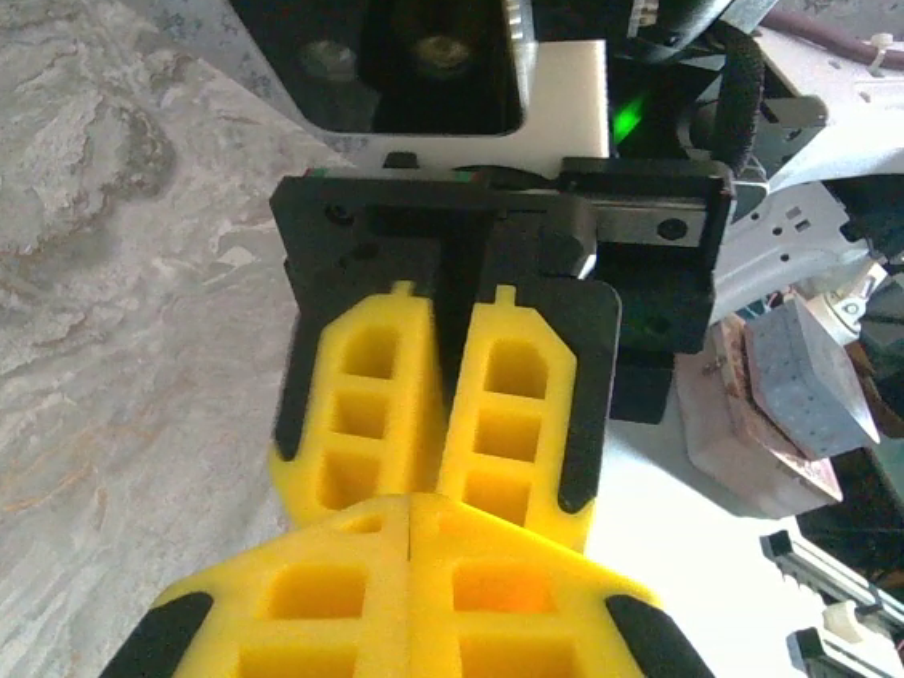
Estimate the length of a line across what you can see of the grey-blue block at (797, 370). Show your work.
Real size: about 19.1 cm
Edges: (769, 312), (839, 453)
Size in pixels = sqrt((839 - 769)^2 + (453 - 312)^2) = 157 px
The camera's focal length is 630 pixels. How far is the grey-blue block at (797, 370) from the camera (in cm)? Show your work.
Distance = focal length * real size / size in pixels = 630 * 19.1 / 157 = 76.6 cm
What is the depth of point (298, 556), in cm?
7.2
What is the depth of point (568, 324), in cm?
11.0
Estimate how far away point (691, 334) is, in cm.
14.0
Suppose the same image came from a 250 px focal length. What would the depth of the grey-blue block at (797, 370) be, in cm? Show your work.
Distance = focal length * real size / size in pixels = 250 * 19.1 / 157 = 30.4 cm
